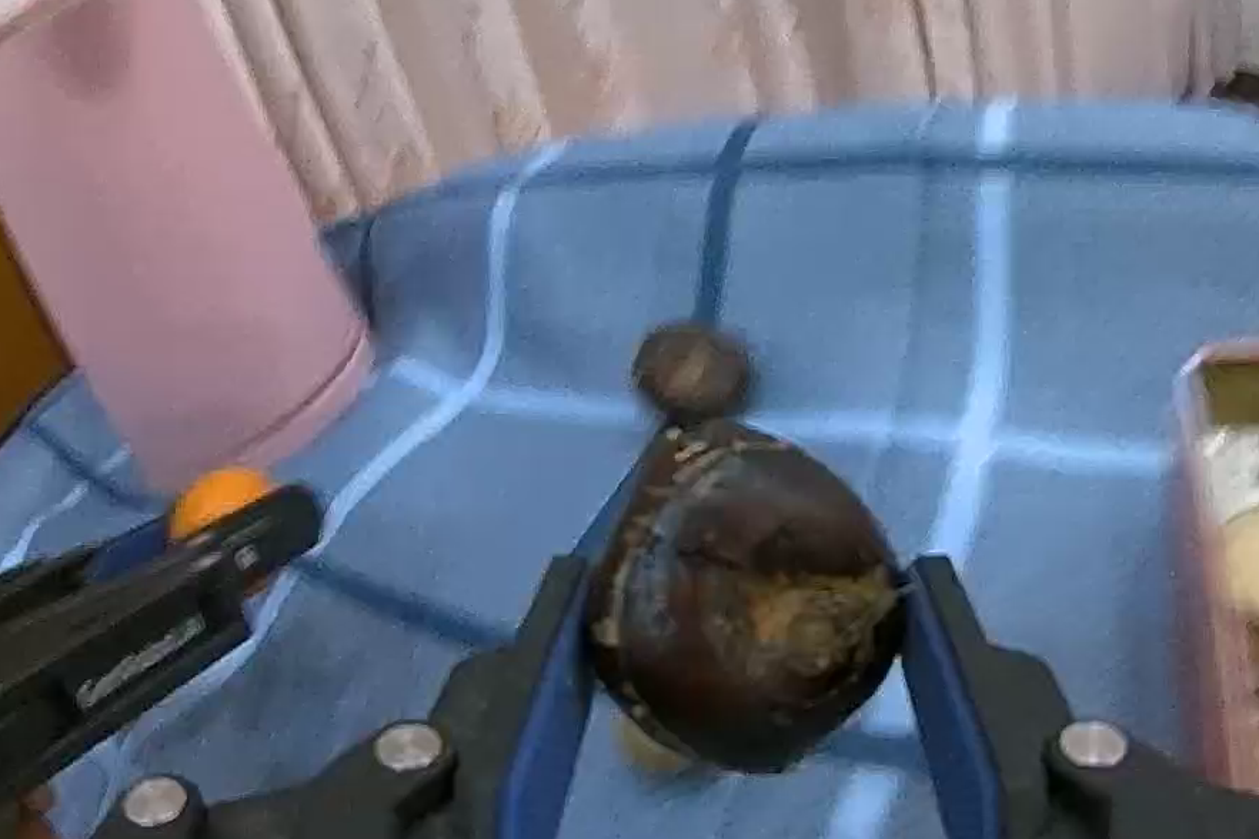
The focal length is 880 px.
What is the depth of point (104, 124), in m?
0.259
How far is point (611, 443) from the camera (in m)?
0.297
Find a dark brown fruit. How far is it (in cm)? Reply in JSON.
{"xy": [745, 611], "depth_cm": 9.8}
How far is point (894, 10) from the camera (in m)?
1.275
